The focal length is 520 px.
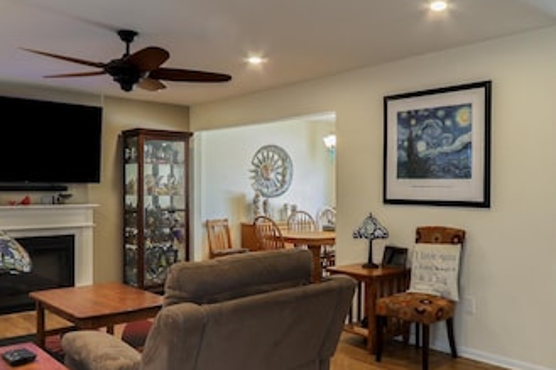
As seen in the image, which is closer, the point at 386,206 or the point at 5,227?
the point at 386,206

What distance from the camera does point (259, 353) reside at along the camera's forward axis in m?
2.26

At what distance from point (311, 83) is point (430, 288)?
8.26ft

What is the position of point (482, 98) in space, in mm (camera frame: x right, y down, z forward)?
(1585, -662, 3923)

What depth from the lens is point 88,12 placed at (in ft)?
11.8

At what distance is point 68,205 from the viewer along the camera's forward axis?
628 centimetres

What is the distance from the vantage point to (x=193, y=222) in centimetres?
749

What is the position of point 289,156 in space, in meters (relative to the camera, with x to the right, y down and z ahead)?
(0.23, -0.46, 8.75)

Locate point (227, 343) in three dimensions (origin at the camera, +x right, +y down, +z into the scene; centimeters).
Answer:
(-20, 65, 211)

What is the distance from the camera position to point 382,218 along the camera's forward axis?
4.69m

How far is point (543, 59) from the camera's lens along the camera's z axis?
3577 millimetres

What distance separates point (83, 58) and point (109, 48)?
0.46 metres

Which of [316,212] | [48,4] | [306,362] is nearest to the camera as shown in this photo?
[306,362]

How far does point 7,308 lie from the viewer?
19.1 feet

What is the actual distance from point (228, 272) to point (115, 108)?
5209 millimetres

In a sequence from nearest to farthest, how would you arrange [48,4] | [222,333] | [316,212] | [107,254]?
[222,333]
[48,4]
[107,254]
[316,212]

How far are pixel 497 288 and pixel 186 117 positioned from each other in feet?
16.3

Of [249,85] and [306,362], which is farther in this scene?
[249,85]

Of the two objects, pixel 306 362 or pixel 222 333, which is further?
pixel 306 362

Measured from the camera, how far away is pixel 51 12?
362 cm

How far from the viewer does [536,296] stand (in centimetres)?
354

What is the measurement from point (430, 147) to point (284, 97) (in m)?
2.05

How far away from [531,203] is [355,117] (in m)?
1.91
